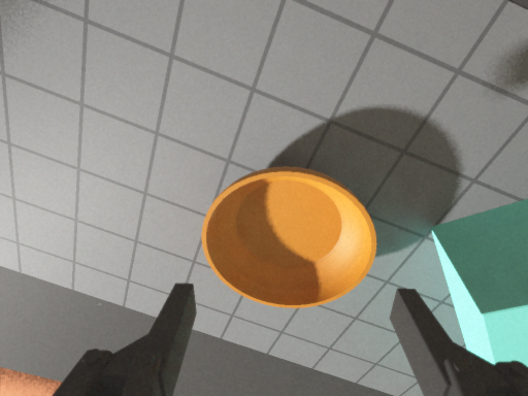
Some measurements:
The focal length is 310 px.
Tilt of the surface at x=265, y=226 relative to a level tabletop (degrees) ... 0°
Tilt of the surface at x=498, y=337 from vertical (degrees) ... 90°
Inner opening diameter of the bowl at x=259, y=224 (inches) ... 3.5 inches
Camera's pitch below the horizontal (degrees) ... 58°
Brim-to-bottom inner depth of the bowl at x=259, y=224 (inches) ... 0.8 inches
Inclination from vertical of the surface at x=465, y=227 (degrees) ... 0°
